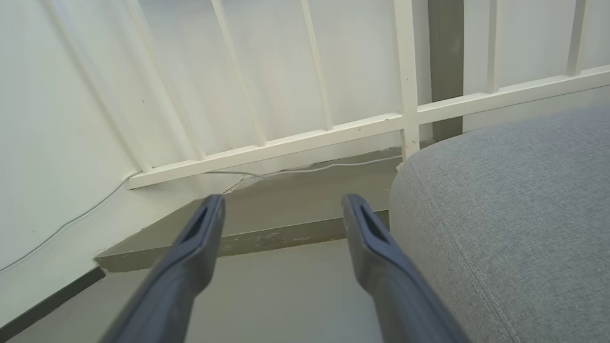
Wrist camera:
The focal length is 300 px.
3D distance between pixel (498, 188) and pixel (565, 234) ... 8 centimeters
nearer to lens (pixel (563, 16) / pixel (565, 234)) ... Pixel (565, 234)
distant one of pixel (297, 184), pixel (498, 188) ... Pixel (297, 184)
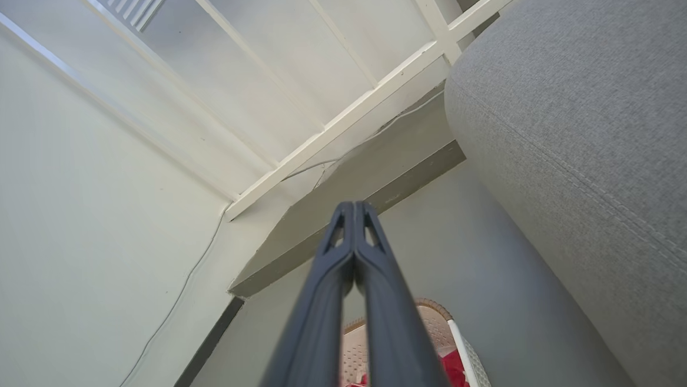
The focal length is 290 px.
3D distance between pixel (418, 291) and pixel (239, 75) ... 82 centimeters
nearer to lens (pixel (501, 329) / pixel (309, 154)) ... Pixel (501, 329)
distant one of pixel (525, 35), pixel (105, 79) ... Pixel (105, 79)
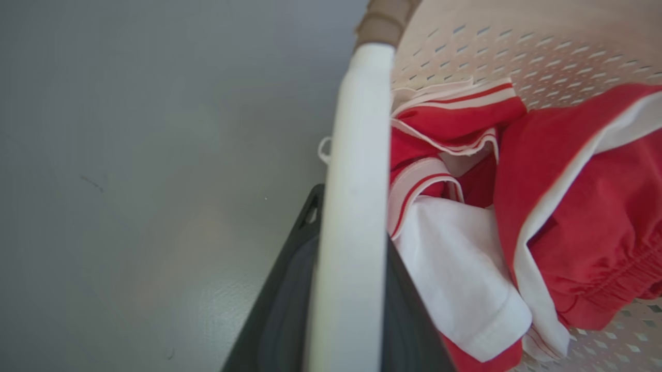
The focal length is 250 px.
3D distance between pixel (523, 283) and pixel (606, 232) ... 5 centimeters
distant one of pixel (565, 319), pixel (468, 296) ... Pixel (565, 319)
